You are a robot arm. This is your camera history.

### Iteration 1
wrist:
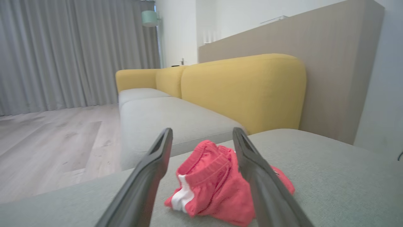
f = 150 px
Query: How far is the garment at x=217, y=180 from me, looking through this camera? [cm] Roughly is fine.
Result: 22

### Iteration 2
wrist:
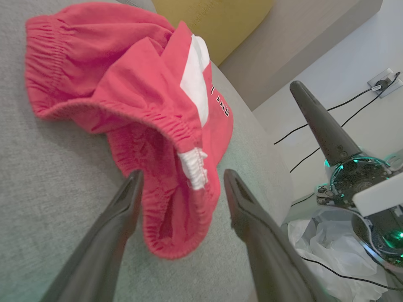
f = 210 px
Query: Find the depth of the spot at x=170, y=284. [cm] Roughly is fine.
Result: 14
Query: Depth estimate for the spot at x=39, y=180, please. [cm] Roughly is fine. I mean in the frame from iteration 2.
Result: 10

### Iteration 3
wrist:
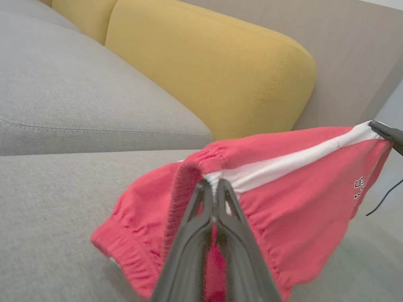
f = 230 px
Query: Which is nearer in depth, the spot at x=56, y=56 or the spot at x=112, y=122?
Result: spot at x=112, y=122
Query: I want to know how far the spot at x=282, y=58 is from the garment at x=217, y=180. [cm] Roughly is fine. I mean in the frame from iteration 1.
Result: 72
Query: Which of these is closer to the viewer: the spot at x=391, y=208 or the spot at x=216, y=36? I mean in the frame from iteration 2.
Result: spot at x=391, y=208
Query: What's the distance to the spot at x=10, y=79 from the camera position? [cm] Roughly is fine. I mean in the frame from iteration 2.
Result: 11
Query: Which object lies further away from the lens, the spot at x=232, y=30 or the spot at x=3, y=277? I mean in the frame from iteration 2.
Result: spot at x=232, y=30
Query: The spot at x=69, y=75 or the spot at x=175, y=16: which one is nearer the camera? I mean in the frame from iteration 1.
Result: spot at x=175, y=16
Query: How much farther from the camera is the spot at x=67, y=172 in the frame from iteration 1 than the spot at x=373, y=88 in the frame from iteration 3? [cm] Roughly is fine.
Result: 22
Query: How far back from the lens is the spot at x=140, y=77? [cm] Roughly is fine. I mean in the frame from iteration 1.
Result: 254
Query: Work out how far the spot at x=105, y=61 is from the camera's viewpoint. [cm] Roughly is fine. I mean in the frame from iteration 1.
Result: 294
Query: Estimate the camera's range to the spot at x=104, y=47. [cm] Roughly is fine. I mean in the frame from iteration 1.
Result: 288
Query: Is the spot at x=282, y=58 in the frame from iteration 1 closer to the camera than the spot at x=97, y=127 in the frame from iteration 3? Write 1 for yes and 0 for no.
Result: 0
